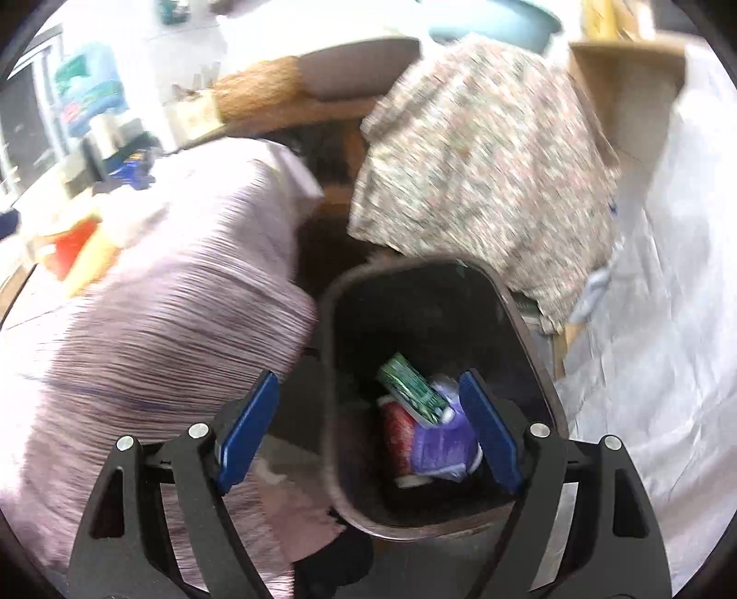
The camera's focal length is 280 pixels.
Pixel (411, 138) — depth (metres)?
Pixel (411, 138) has a depth from the camera of 0.478 metres.
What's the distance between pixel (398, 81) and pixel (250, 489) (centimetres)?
Between pixel (398, 81) and pixel (250, 489), the distance is 62.2 centimetres.
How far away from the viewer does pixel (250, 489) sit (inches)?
Pixel (250, 489) has a depth from the camera of 6.4 inches.
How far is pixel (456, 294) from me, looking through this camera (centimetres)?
Pixel (456, 294) is at a depth of 36.2 centimetres.
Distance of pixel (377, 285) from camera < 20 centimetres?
no
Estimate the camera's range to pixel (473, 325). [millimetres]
Pixel (473, 325) appears at a camera distance of 361 millimetres.
